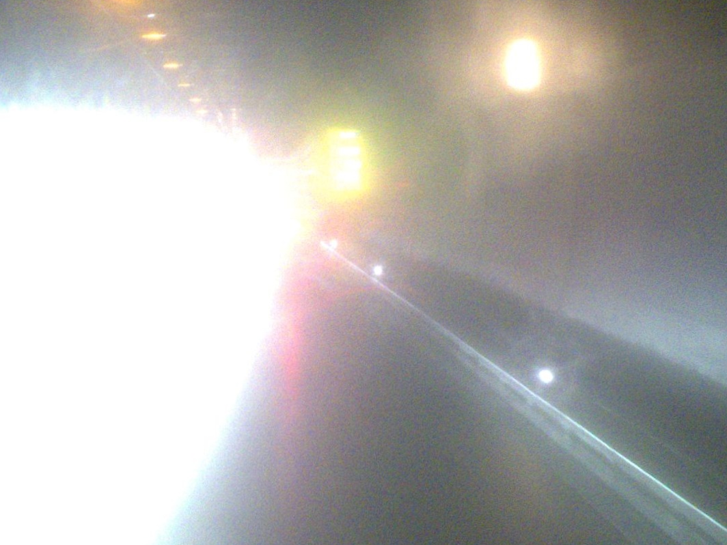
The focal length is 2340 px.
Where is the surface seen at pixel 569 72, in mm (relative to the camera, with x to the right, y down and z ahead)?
(2297, -2223, 26172)

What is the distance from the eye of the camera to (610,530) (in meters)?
10.8

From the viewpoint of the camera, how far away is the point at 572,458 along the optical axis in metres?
14.1

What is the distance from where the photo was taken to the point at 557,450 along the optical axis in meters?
14.0

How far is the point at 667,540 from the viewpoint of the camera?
1061 cm

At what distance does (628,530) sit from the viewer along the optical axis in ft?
36.3

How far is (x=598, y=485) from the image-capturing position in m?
12.6

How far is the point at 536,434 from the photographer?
15.2 metres

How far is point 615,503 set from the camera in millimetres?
11665

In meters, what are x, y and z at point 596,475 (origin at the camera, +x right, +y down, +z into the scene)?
(1.28, 1.11, 12.98)

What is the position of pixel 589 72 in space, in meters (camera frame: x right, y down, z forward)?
(2.51, -2.21, 26.10)

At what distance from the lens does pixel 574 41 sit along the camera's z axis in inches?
1032
